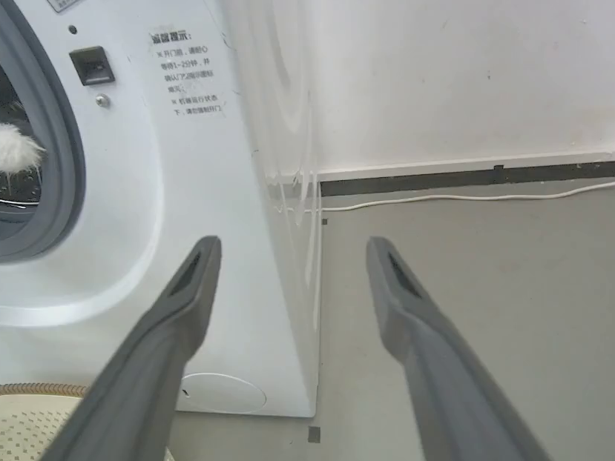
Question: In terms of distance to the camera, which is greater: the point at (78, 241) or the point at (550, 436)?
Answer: The point at (550, 436).

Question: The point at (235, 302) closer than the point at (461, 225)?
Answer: Yes.

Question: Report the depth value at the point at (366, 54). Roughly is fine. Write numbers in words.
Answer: Sixty-eight centimetres.

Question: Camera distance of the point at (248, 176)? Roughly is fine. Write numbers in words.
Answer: Twenty-six centimetres.

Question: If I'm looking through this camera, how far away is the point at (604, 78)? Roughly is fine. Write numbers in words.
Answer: Sixty-eight centimetres.

